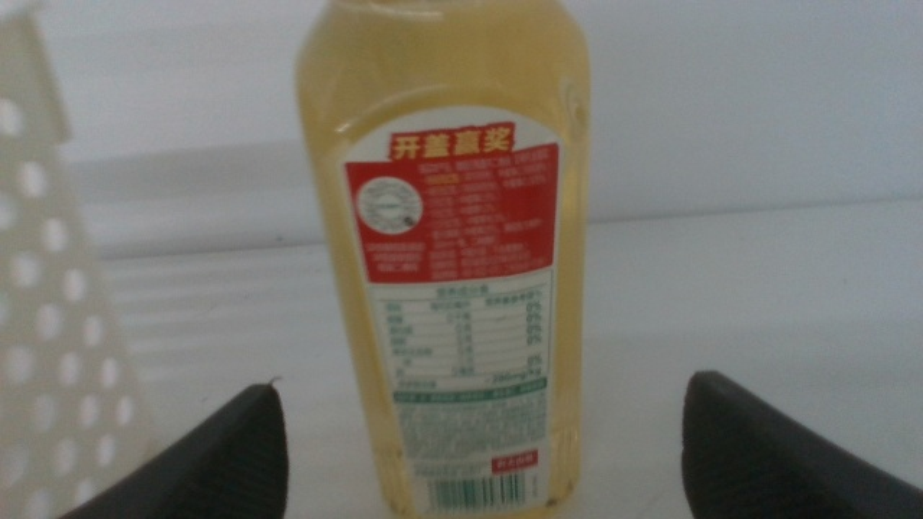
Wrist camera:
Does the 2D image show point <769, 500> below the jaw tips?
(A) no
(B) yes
B
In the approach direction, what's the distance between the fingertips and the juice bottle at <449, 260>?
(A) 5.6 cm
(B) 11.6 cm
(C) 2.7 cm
C
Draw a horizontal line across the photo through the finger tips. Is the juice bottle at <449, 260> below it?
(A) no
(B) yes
A
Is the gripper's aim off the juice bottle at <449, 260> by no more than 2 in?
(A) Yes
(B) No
A
